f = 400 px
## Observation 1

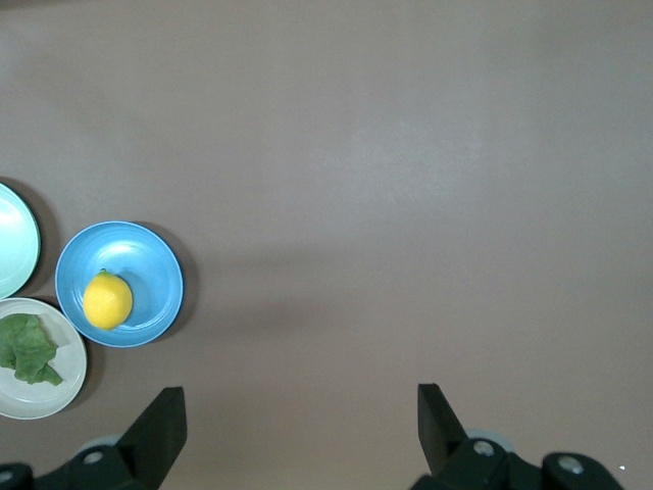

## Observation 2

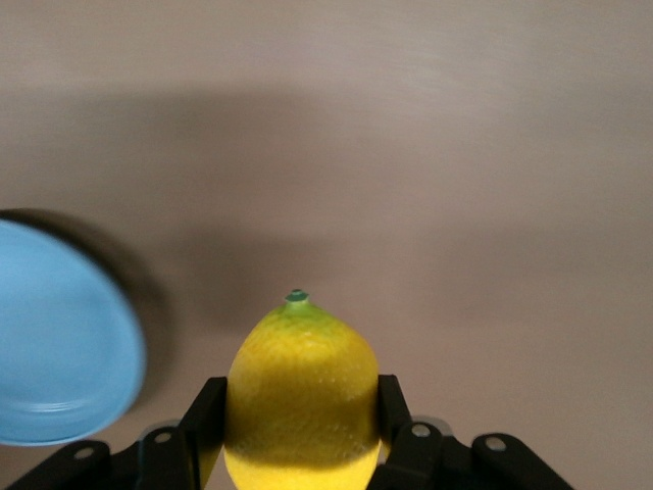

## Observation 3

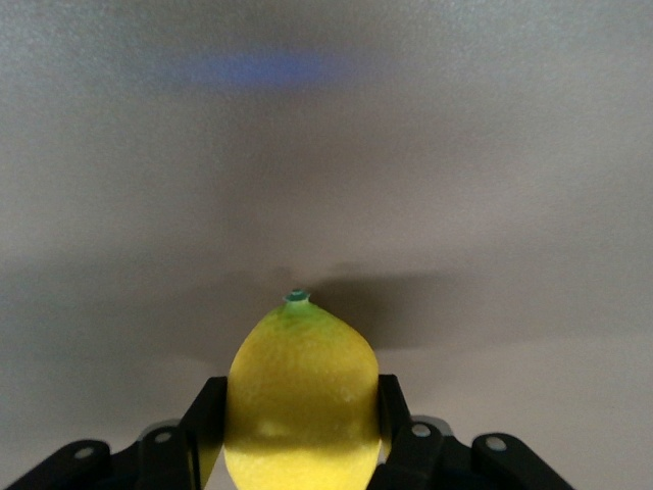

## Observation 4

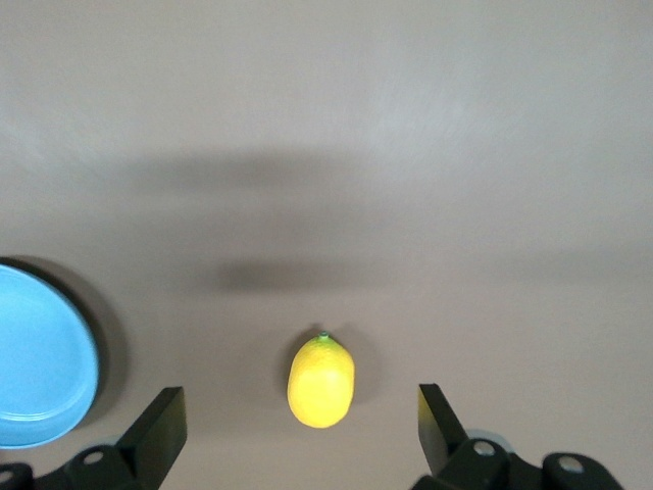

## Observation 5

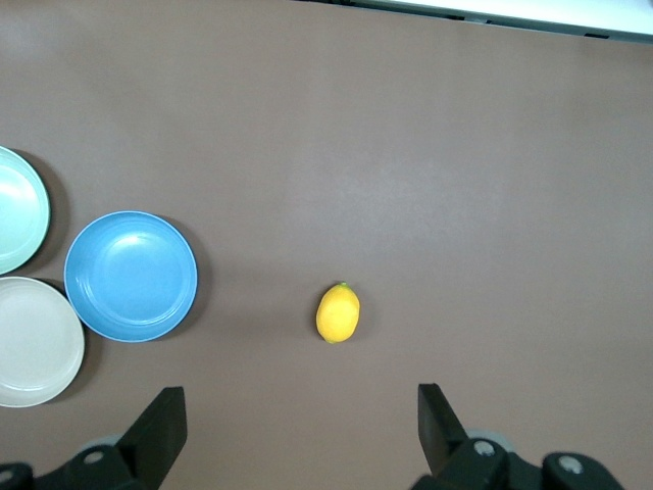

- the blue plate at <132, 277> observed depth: 60.7cm
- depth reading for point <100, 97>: 60.0cm
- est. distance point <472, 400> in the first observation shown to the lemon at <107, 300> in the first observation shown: 58.7cm
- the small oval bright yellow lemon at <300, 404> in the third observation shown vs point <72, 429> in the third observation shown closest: The small oval bright yellow lemon at <300, 404> in the third observation shown
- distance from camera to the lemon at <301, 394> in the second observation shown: 12.4cm
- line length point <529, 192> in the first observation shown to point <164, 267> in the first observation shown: 57.8cm
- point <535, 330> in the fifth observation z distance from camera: 62.6cm
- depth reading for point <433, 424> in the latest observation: 12.6cm
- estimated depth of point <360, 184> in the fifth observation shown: 61.1cm
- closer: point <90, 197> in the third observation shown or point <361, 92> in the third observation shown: Point <361, 92> in the third observation shown
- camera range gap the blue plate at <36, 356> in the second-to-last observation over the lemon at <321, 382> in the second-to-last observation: 5.8cm
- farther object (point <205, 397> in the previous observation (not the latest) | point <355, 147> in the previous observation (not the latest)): Point <205, 397> in the previous observation (not the latest)
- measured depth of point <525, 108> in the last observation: 60.8cm
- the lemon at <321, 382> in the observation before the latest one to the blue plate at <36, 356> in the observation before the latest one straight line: 30.0cm
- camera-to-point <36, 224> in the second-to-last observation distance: 37.5cm
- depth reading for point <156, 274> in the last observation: 60.8cm
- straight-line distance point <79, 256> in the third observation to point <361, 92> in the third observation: 13.2cm
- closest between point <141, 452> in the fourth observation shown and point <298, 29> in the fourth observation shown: Point <141, 452> in the fourth observation shown
